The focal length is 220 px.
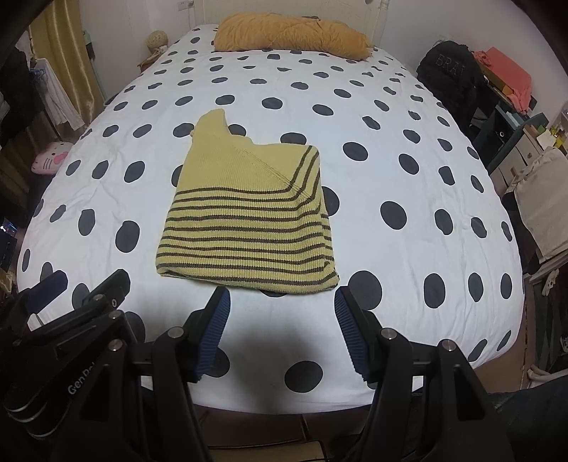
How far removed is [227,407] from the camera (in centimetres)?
28.7

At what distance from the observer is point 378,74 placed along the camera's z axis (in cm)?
78.2

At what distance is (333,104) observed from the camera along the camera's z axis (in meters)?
0.572

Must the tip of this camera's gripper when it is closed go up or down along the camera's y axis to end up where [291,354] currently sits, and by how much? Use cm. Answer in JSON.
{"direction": "down", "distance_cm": 14.2}

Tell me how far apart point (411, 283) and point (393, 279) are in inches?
1.58

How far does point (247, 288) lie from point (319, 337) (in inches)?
5.25

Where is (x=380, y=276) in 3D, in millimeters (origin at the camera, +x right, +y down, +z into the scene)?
(167, 71, 342)

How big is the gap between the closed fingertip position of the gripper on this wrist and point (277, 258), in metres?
0.190

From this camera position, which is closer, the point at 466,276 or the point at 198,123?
the point at 466,276

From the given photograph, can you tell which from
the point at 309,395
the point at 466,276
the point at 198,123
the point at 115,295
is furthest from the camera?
the point at 198,123

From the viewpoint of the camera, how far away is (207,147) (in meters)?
0.381

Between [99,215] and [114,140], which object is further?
[114,140]

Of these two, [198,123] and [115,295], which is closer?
[115,295]

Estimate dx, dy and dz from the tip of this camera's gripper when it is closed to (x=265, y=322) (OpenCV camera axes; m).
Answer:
(-0.026, 0.094, 0.178)

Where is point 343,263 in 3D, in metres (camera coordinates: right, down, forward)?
(0.102, 0.048, 0.352)

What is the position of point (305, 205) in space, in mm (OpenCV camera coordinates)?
(34, -45, 329)

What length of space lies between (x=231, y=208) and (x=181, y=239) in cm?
9.2

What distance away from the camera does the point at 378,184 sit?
43.3 centimetres

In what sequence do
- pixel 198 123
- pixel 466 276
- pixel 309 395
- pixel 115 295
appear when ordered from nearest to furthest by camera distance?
1. pixel 115 295
2. pixel 309 395
3. pixel 466 276
4. pixel 198 123

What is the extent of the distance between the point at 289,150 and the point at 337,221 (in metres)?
0.163

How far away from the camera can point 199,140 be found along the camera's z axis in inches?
15.71

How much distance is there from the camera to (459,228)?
0.395 metres

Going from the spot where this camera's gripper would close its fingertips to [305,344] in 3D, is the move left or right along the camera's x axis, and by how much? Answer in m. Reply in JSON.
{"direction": "right", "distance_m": 0.033}

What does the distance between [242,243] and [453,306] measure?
41.3cm

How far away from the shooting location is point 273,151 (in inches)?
15.56

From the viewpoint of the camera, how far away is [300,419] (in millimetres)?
487

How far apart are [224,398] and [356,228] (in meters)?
0.383
